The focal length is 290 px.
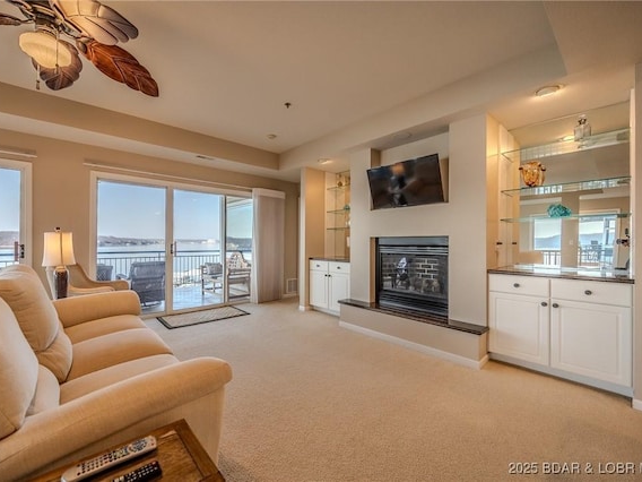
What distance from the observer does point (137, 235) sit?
403 centimetres

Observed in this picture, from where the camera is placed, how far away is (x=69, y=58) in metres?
1.76

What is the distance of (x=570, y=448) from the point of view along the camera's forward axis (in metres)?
1.68

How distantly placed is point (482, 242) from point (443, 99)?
1.44 meters

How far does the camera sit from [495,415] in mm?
1963

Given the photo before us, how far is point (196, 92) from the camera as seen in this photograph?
288 cm

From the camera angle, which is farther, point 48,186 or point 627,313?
point 48,186

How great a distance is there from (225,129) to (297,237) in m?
2.71

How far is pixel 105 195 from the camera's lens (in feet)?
12.3

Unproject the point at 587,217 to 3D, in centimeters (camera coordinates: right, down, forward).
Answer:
(244, -21, 278)

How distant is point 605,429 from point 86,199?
525 centimetres

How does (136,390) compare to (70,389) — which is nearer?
(136,390)

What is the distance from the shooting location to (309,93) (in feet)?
9.70

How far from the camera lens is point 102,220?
147 inches

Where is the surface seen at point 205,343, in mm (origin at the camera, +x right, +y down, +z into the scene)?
(-1298, 1139, 3158)

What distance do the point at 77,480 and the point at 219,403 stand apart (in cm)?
52

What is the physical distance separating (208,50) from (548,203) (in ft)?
11.4

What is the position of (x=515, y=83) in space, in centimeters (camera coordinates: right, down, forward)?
(159, -129, 245)

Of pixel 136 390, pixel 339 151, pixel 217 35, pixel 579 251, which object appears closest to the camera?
pixel 136 390

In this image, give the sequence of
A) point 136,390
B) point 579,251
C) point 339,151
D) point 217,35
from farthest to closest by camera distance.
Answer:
1. point 339,151
2. point 579,251
3. point 217,35
4. point 136,390

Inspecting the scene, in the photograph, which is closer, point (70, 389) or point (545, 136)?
point (70, 389)

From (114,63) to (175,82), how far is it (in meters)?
0.85

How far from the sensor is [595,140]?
2735mm
